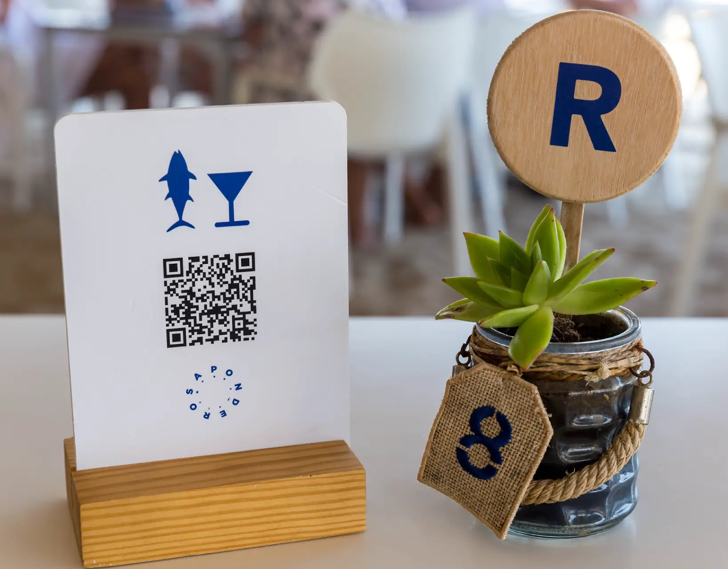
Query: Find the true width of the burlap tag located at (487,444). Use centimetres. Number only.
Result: 4.1
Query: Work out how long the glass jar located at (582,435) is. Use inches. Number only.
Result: 3.0
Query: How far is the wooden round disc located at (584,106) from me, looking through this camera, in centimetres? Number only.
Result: 47.1
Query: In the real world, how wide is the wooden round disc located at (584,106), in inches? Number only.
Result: 2.7
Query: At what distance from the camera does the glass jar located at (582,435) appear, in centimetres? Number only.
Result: 46.0
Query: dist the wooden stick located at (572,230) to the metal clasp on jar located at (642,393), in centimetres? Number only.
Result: 6.8
